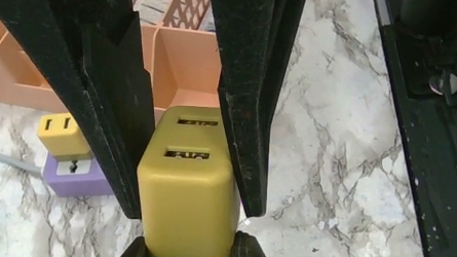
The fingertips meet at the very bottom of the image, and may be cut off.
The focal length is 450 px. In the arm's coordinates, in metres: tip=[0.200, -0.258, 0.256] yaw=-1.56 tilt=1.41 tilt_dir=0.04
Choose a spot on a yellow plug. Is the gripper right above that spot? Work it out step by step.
Yellow plug: pixel (188, 193)
Going straight down, the gripper lands at: (193, 247)
Offset right in the picture ≈ 0.006 m
Offset up in the picture ≈ 0.000 m
Picture right, in the arm's axes = (cos(yaw), sin(yaw)) = (cos(-1.56), sin(-1.56)) = (0.011, -1.000)
Picture up, in the arm's axes = (-sin(yaw), cos(yaw)) = (1.000, 0.011)
Move = offset right × picture right + offset up × picture up = 0.006 × (0.011, -1.000) + 0.000 × (1.000, 0.011) = (0.000, -0.006) m
Goal = tip + move = (0.200, -0.258) + (0.000, -0.006) = (0.200, -0.264) m
Distance to move = √(0.000² + (-0.006)²) = 0.006 m
Lined up (within 0.02 m)? 0.006 < 0.02, so yes
